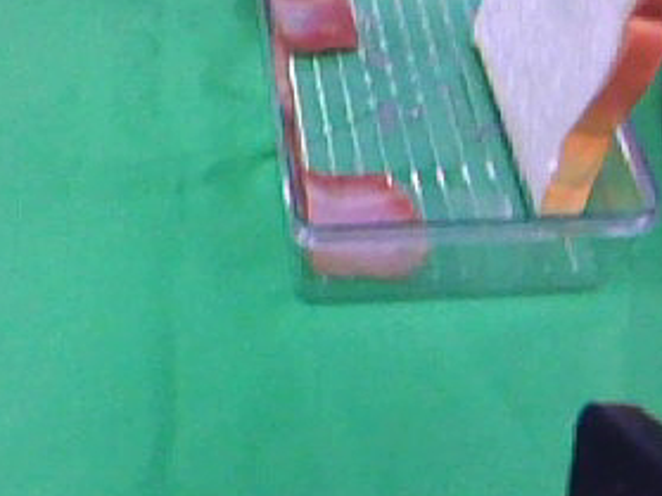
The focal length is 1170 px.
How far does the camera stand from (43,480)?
1.299 ft

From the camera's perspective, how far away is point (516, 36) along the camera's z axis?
49.4cm

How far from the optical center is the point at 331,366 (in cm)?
43.5

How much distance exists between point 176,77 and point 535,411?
210 mm

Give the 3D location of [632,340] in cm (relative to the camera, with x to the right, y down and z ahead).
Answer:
(11.2, 3.4, 45.6)

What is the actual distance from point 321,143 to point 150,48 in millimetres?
93

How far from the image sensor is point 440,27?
54.7cm

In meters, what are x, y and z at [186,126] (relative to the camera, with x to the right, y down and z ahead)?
(-0.062, -0.052, 0.496)

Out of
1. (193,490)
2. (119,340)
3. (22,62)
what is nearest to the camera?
(193,490)

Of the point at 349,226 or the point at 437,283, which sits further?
the point at 437,283

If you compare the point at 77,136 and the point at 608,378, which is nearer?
the point at 608,378

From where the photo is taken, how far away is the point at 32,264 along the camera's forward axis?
446 mm

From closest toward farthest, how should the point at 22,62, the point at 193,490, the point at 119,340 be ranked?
the point at 193,490 < the point at 119,340 < the point at 22,62

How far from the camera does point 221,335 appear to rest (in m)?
0.44

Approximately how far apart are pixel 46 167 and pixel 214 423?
0.446 ft

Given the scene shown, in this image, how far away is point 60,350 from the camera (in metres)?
0.43

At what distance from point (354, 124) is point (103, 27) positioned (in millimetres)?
126

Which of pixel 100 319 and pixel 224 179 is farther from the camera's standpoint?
pixel 224 179

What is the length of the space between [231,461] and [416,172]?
0.499ft

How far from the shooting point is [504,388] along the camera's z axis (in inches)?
17.23

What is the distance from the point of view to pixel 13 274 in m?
0.44

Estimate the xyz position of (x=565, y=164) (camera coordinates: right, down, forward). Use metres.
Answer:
(0.090, -0.032, 0.461)

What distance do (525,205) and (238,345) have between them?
0.14 meters
